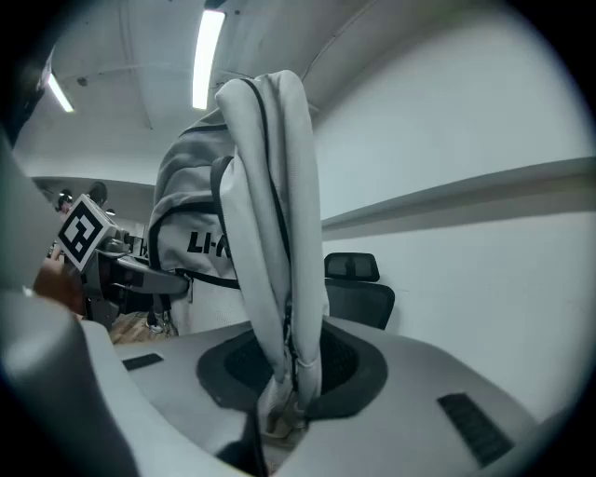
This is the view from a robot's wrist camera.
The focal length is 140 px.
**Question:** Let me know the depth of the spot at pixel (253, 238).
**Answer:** Approx. 7cm

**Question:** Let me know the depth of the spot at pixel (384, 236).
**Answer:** Approx. 81cm

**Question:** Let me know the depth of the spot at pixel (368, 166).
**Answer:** Approx. 80cm

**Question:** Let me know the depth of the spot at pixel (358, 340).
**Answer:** Approx. 6cm

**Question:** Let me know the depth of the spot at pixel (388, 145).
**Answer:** Approx. 67cm

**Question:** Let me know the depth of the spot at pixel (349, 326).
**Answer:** Approx. 7cm

